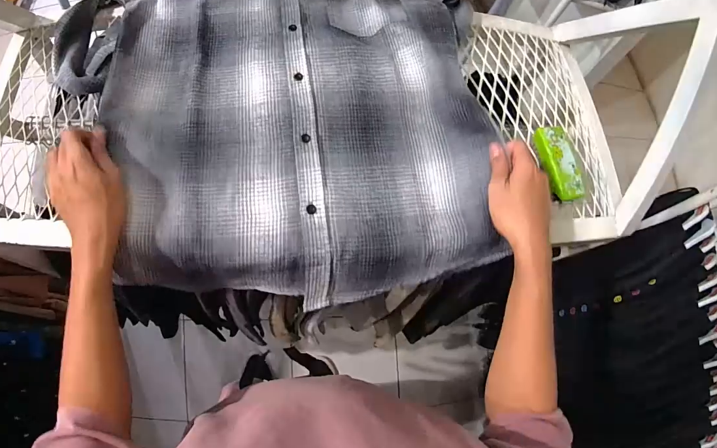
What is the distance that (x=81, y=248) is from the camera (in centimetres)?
33.6

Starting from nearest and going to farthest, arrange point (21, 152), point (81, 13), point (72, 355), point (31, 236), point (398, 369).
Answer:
1. point (72, 355)
2. point (31, 236)
3. point (81, 13)
4. point (21, 152)
5. point (398, 369)

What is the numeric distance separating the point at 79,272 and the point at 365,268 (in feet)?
1.019

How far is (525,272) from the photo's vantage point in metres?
0.393

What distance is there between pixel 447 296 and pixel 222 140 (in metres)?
0.502

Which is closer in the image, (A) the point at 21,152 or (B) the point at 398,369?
(A) the point at 21,152

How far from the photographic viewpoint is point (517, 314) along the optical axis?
15.96 inches

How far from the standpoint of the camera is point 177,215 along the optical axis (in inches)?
16.20

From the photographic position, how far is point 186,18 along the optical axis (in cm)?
48.7

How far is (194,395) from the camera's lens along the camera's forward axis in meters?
1.299

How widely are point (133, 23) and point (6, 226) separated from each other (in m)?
0.329

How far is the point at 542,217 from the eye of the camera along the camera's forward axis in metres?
0.400

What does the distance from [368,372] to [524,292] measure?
118.9 centimetres

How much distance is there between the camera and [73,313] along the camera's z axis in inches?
12.76

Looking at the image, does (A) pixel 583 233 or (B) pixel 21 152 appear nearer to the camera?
(A) pixel 583 233

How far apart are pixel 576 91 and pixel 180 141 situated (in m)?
0.634

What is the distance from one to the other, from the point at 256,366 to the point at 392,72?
1.193 m

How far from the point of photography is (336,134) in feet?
1.572

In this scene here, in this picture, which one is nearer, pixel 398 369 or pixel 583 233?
pixel 583 233

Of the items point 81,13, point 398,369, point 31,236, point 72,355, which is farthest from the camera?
point 398,369

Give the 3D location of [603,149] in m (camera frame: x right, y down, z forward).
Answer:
(0.417, -0.112, 0.579)

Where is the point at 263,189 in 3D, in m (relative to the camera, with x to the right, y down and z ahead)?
(-0.106, -0.038, 0.439)

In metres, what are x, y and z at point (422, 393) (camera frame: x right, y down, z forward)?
(0.252, 0.632, 1.403)
